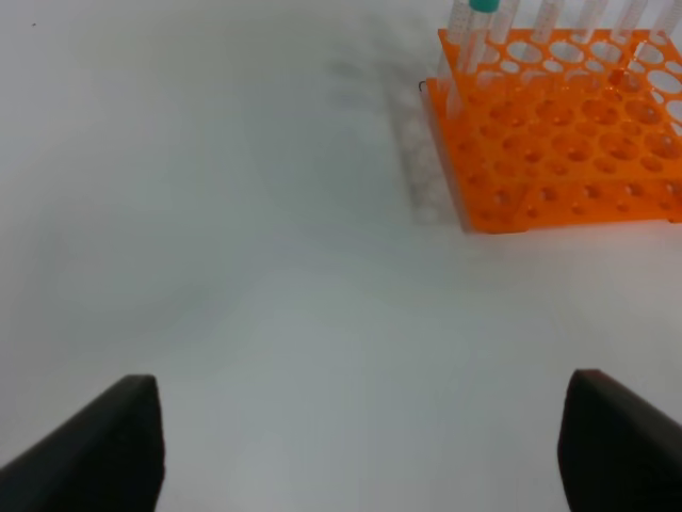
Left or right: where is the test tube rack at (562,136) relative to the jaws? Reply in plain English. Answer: The side of the gripper that the test tube rack at (562,136) is on is the right.
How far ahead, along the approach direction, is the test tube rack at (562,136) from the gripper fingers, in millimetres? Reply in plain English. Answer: Along the gripper's pointing direction, the test tube rack at (562,136) lies ahead of the fingertips by 335 millimetres.
